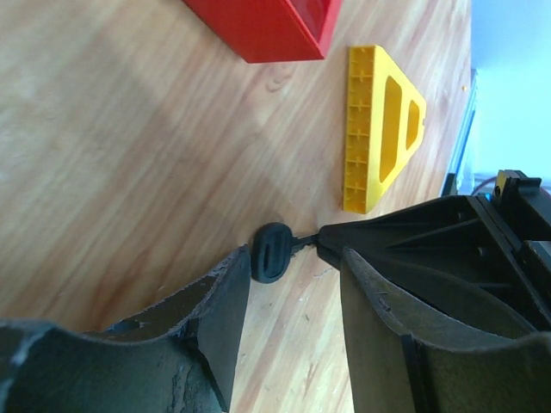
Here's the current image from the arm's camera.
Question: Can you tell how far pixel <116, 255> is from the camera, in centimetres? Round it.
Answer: 11 cm

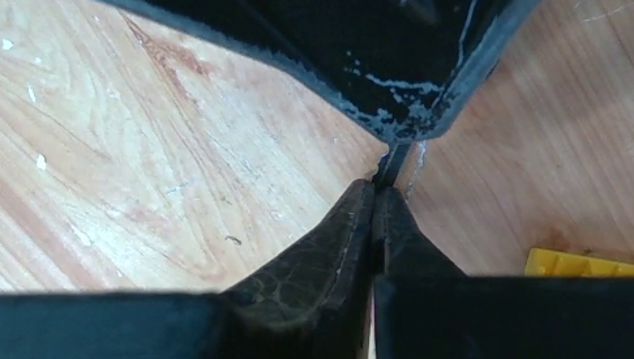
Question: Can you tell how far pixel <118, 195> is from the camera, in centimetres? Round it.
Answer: 17 cm

